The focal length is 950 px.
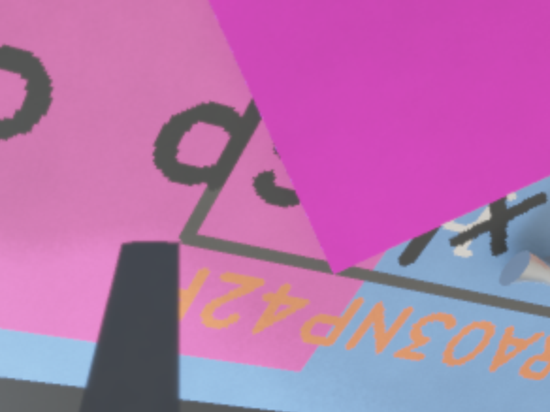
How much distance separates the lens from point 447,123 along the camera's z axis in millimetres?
185

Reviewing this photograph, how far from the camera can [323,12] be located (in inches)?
6.32

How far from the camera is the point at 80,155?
0.167 metres

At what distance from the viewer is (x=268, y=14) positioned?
15.8cm

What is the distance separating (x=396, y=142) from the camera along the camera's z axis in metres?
0.184

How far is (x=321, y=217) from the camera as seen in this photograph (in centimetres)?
19.2

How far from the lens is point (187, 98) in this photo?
166mm

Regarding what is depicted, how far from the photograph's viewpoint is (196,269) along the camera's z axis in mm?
194
